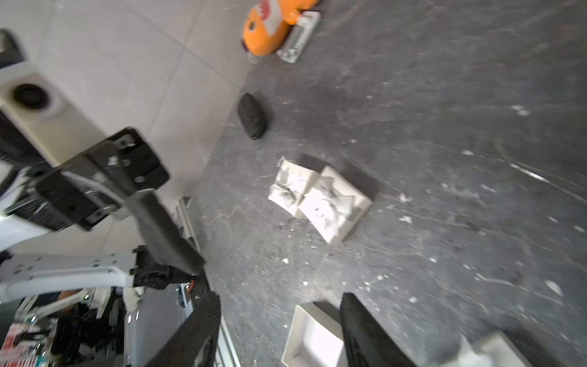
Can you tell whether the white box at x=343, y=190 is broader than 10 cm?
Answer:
no
